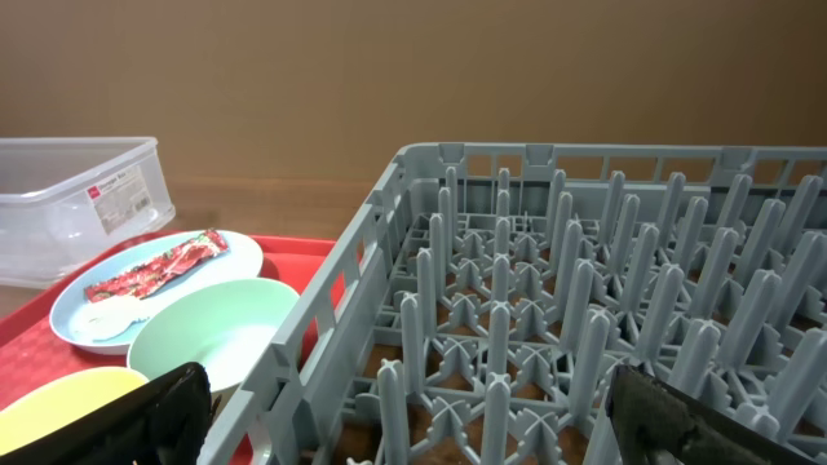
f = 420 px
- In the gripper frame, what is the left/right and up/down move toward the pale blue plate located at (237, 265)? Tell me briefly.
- It's 7.2 inches to the left and 5.7 inches down.
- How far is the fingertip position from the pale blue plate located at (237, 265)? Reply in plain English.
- Straight-line range from the fingertips to the pale blue plate: 15.3 inches.
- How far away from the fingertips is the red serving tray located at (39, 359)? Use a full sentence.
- The Euclidean distance from the gripper fingertips to the red serving tray is 15.7 inches.
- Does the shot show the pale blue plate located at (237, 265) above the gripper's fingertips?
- Yes.
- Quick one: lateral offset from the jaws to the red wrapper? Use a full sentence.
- The lateral move that lines the hand up with the red wrapper is 10.7 inches to the left.
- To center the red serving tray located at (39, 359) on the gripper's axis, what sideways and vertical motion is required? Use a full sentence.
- Move the gripper 12.1 inches to the left and 6.6 inches down.
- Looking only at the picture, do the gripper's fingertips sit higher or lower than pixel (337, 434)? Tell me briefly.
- The gripper's fingertips are higher in the picture.
